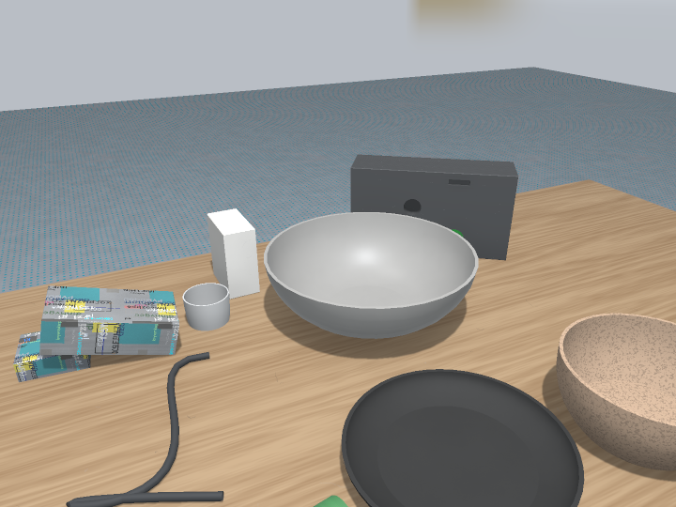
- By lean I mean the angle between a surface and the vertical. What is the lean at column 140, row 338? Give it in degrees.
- Around 0 deg.
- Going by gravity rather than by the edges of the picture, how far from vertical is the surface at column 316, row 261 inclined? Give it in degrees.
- Around 45 deg.
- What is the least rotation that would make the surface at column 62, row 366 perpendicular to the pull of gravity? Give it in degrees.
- Around 90 deg.
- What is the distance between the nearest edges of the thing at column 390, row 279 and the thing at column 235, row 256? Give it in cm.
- Around 1.7 cm.
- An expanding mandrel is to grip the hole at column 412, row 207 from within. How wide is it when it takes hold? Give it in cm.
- Around 2.0 cm.
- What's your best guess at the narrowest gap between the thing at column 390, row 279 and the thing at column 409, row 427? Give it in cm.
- Around 3.7 cm.
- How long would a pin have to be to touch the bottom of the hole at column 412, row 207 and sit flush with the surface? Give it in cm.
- Around 1.2 cm.
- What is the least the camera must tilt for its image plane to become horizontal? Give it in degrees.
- Around 63 deg.
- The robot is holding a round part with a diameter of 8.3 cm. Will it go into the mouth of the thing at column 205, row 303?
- No.
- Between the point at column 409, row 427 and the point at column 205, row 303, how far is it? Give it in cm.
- Around 24.7 cm.
